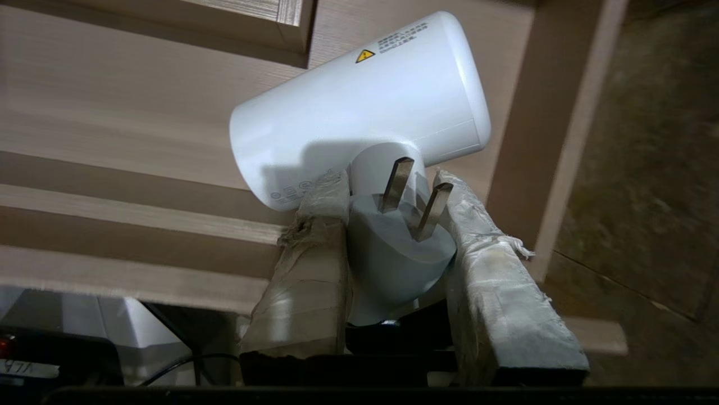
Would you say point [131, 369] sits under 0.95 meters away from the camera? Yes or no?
Yes.
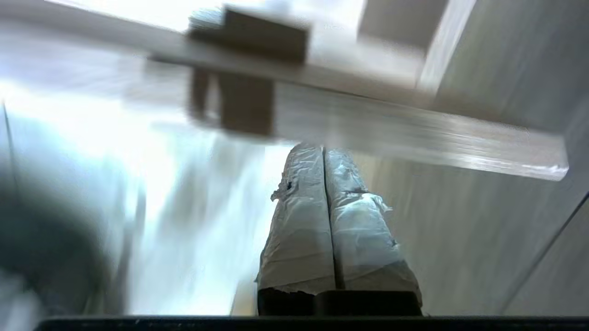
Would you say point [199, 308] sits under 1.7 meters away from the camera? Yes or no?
Yes.
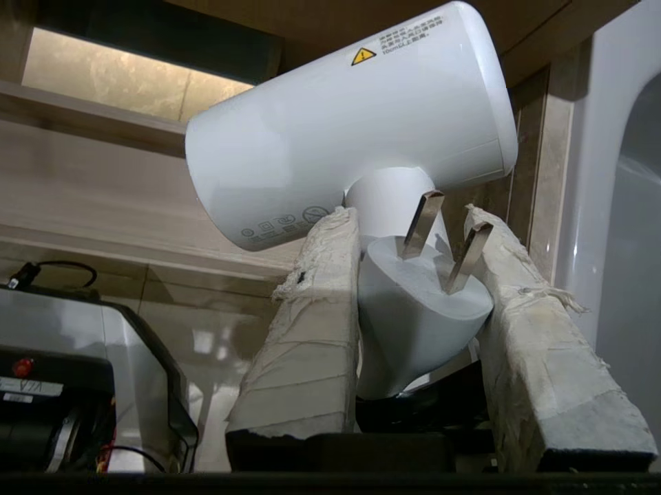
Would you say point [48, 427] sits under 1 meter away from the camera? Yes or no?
Yes.
